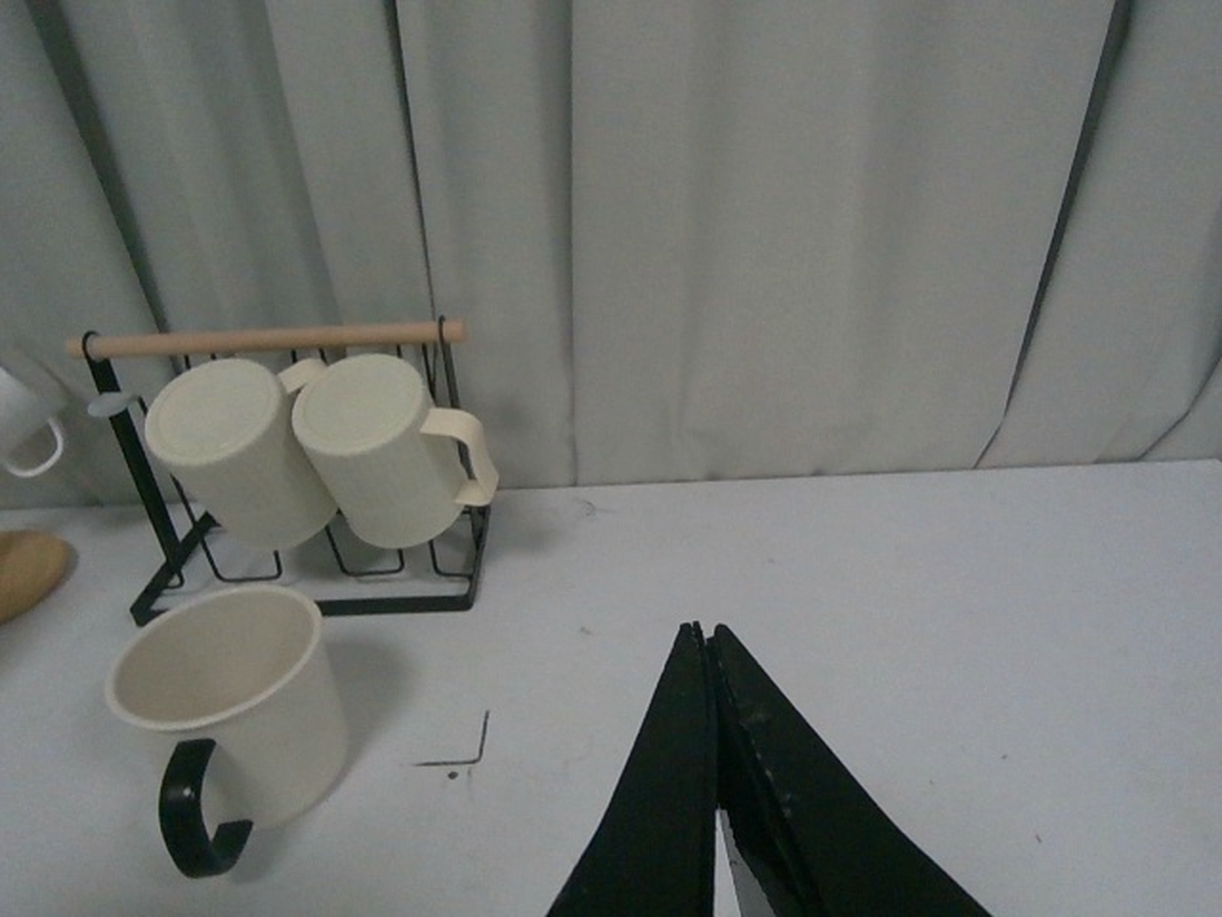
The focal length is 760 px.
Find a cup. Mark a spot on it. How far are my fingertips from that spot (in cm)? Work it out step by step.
Where the fingertips would meet: at (671, 638), depth ~ 10.0 cm
Cup: at (226, 682), depth ~ 40.1 cm
Ahead = object depth - fingertip depth = 40.1 - 10.0 = 30.1 cm
Right of the fingertips ~ -21.3 cm
Down from the fingertips ~ 9.2 cm
Total distance = sqrt(ahead**2 + right**2 + down**2) = sqrt(30.1**2 + (-21.3)**2 + 9.2**2) = 38.0 cm
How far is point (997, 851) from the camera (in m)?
0.35
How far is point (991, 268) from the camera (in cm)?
52.2
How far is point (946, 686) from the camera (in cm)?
43.7
